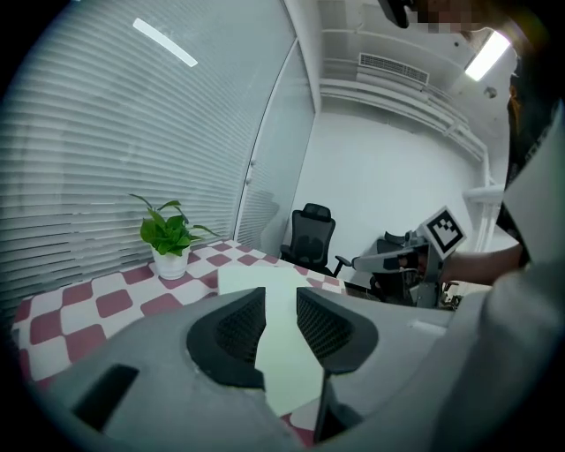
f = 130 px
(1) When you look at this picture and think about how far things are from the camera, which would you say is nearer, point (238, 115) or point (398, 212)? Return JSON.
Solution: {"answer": "point (238, 115)"}
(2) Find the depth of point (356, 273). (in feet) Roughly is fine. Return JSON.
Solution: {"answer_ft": 6}
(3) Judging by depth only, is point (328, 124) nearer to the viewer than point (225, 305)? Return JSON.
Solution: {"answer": false}
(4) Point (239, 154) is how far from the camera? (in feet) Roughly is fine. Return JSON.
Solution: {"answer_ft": 2}
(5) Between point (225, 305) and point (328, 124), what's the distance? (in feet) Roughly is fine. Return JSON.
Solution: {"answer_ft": 8}
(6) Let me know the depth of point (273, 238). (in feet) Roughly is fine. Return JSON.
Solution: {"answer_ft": 5}
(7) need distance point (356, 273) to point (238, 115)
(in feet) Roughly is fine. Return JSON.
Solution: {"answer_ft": 7}
